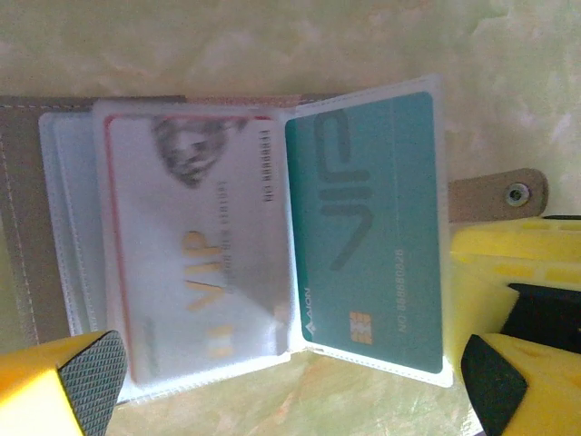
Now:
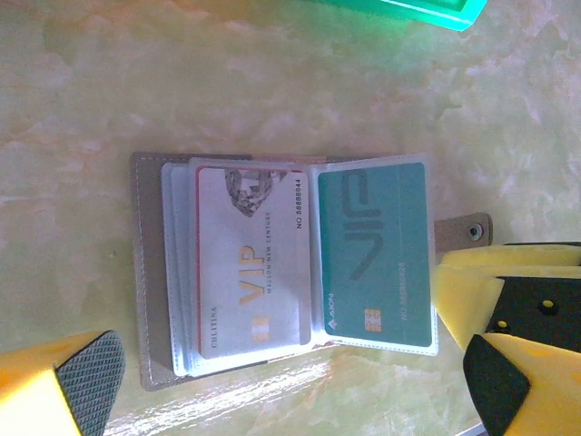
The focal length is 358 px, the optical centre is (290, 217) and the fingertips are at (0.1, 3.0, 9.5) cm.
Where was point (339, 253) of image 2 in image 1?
[315, 234]
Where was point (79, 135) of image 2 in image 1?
out of view
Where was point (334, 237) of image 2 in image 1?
[308, 212]
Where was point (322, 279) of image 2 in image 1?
[296, 269]
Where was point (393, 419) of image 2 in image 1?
[389, 425]
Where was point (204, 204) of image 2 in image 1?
[122, 174]
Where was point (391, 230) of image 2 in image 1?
[384, 199]
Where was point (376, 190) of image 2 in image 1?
[361, 140]
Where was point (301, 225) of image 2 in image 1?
[273, 197]
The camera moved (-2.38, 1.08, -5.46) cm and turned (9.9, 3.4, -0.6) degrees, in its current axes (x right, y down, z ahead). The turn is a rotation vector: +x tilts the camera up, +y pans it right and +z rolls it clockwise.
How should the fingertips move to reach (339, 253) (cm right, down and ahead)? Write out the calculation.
Match in image 1: (315, 234)
Lens distortion: small
Corrected for the turn = (315, 234) rotated by (-9.9, -3.4, 0.6) degrees = (293, 297)
Disparity in x = 293 - 339 = -46 px
Pixels from centre = 293 - 290 = 3 px
Depth = (focal length * move right - pixels from centre * move ahead) / disparity = (358 * (-2.38) - 3 * (-5.46)) / (-46) = (-852.04 - (-16.38)) / (-46) = -835.66 / (-46) = 18.2 cm
Right of the camera = (x - centre x) * depth / focal length = (339 - 290) * 18.2 / 358 = 2.5 cm
Down from the camera = (y - centre y) * depth / focal length = (253 - 217) * 18.2 / 358 = 1.8 cm
Offset = (right, down, depth) - fingertips = (2.5, 1.8, 18.2) - (0.1, 3.0, 9.5) = (2.4, -1.2, 8.7) cm
Between the fingers? no
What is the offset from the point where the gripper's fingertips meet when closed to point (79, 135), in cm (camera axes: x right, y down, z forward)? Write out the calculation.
Match in image 1: out of view, so can't triangulate
Depth by eye: about 15.4 cm
Right of the camera = (x - centre x) * depth / focal length = (79 - 290) * 15.4 / 358 = -9.1 cm
Down from the camera = (y - centre y) * depth / focal length = (135 - 217) * 15.4 / 358 = -3.5 cm
Offset = (right, down, depth) - fingertips = (-9.1, -3.5, 15.4) - (0.1, 3.0, 9.5) = (-9.2, -6.5, 5.9) cm
Between the fingers? no
